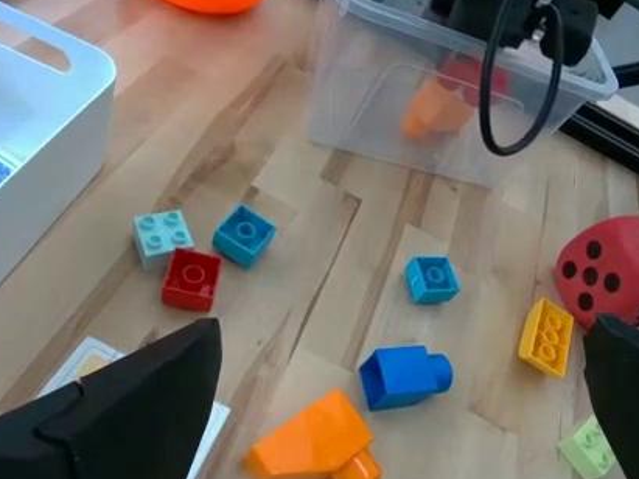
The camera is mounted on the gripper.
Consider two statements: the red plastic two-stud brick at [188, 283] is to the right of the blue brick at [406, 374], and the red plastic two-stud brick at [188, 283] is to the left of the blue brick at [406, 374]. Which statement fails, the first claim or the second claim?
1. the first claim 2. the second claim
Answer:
1.
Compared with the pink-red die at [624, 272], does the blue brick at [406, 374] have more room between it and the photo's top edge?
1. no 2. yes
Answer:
2.
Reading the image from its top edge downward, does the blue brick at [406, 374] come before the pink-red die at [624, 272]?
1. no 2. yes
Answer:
1.
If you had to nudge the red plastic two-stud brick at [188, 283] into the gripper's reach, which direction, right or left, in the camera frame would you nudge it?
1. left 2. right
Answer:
2.
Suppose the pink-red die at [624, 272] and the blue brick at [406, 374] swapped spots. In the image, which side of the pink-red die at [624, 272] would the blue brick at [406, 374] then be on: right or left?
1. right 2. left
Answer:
1.
